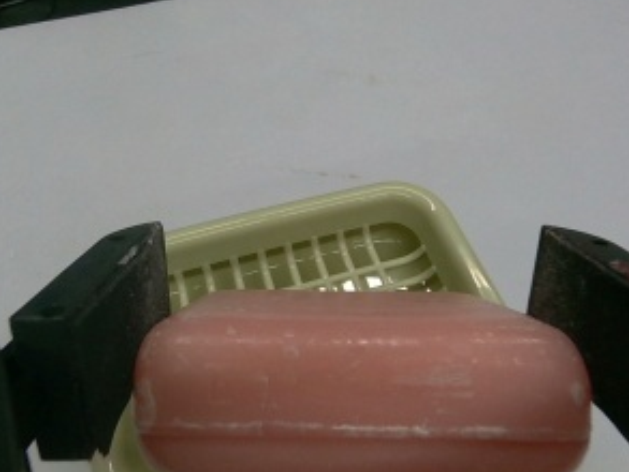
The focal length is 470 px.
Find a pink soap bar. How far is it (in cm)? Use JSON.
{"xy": [303, 385], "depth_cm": 6.7}
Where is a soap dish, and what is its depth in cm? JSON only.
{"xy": [370, 239], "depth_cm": 17.1}
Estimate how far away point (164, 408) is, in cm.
6.8
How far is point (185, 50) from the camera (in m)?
0.268
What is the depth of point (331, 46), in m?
0.269
